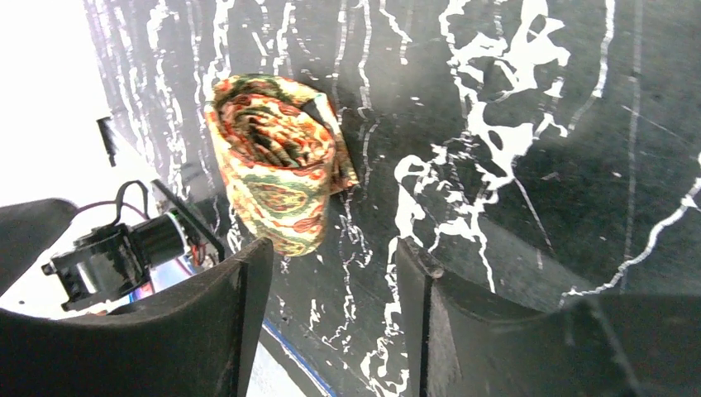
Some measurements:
So how far is the point at [250, 224] from the point at [333, 317]?
(1) 3.6 centimetres (2) 12.4 centimetres (3) 6.7 centimetres
(2) 12.4 centimetres

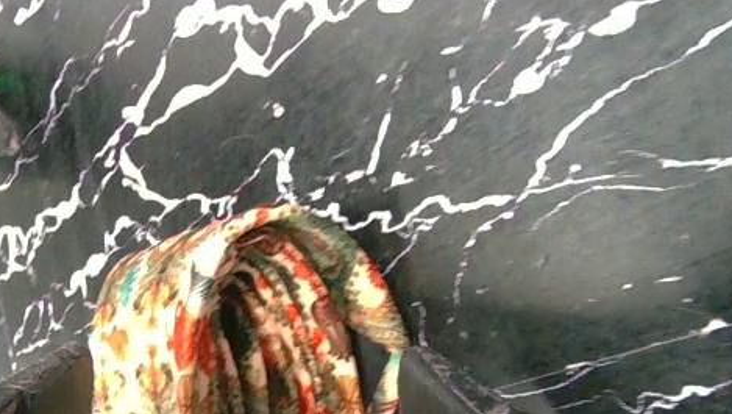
So how far is the point at [573, 19] from the point at [489, 160]?
(1) 3.7 centimetres (2) 2.5 centimetres
(1) 3.7 centimetres

